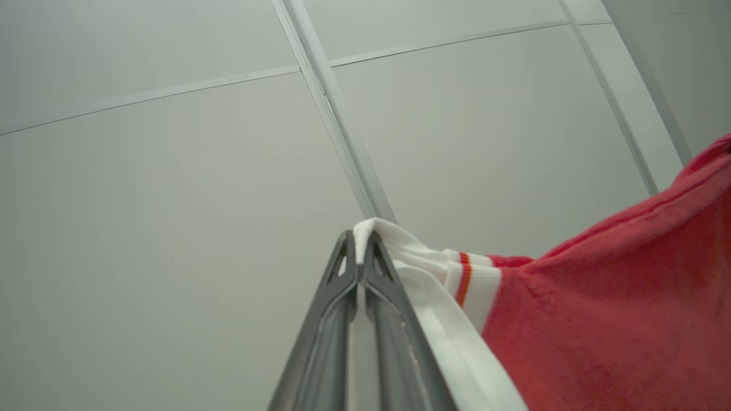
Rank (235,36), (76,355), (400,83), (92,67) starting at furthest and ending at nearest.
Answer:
(400,83) → (235,36) → (92,67) → (76,355)

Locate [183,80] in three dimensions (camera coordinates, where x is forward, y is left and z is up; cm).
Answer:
(55.1, 36.8, 28.1)

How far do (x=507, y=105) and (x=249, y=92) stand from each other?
705mm

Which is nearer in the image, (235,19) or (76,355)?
(76,355)

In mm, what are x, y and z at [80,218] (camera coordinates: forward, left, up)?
(459, 488, 0)

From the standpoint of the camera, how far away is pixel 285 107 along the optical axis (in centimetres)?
61.3

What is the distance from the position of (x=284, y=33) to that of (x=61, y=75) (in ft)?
1.437

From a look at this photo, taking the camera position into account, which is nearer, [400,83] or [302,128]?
[302,128]

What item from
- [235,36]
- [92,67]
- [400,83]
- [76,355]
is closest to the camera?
[76,355]

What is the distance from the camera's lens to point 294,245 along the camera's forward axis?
572 mm

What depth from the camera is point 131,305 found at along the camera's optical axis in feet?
1.522

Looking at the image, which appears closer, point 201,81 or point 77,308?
point 77,308

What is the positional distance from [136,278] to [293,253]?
0.892 feet

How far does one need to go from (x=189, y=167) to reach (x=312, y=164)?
0.775ft

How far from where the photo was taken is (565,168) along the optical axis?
2.783 feet

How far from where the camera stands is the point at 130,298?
1.525ft

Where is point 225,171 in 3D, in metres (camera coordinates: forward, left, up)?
(0.551, 0.278, 0.094)

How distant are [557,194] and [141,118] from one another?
102.0 cm

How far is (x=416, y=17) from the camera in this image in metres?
0.770

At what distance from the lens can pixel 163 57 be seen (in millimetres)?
545

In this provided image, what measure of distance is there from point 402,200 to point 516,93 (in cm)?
51.9

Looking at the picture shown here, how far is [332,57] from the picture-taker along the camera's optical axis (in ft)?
2.209

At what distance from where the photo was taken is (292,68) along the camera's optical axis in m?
0.632
